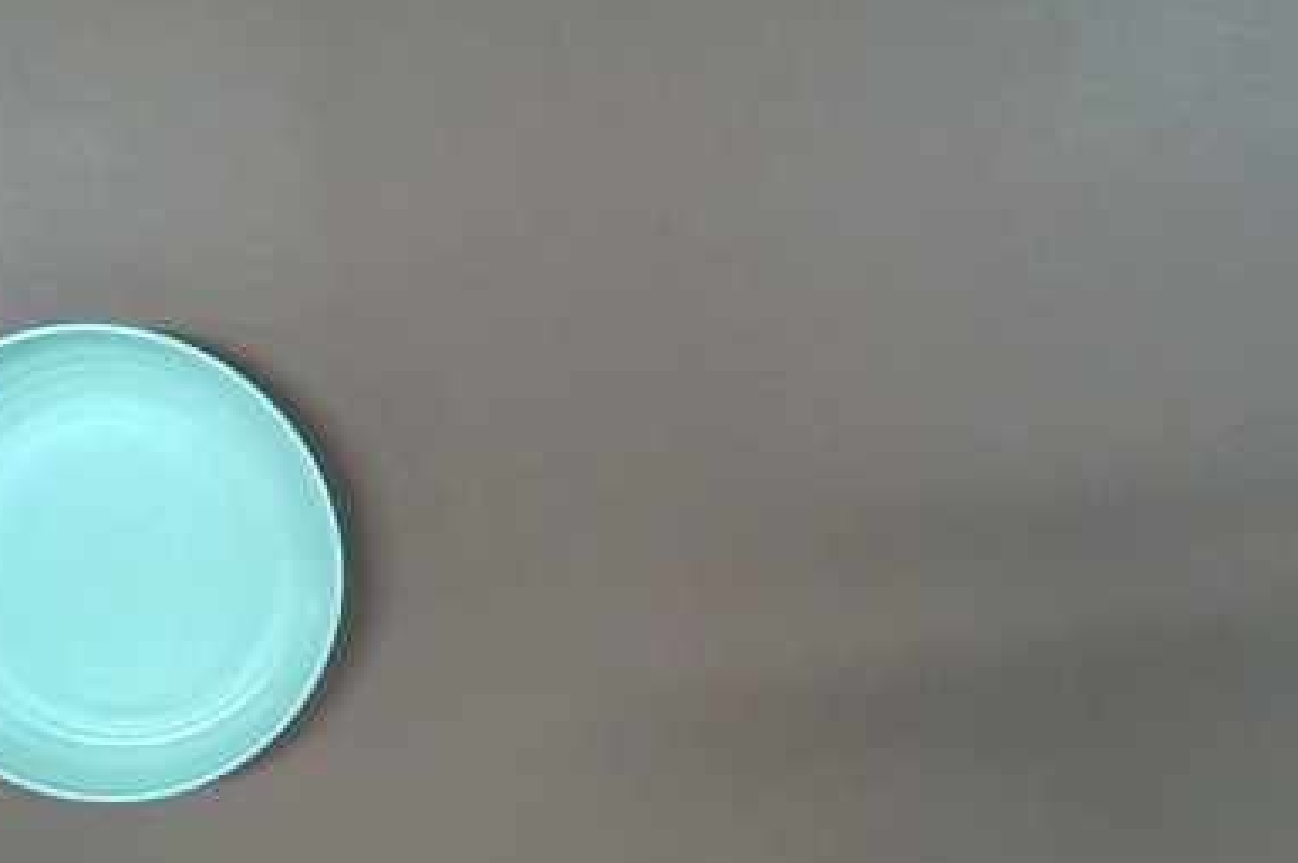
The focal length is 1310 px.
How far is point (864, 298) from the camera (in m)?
0.532
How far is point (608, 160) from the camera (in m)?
0.523
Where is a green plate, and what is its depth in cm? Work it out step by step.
Location: (99, 564)
Opposite edges: (99, 325), (99, 800)
Apparent size = 800 - 325 = 475 px
True size: about 19.9 cm
Depth = focal length * true size / apparent size = 1310 * 19.9 / 475 = 54.9 cm
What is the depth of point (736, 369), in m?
0.537
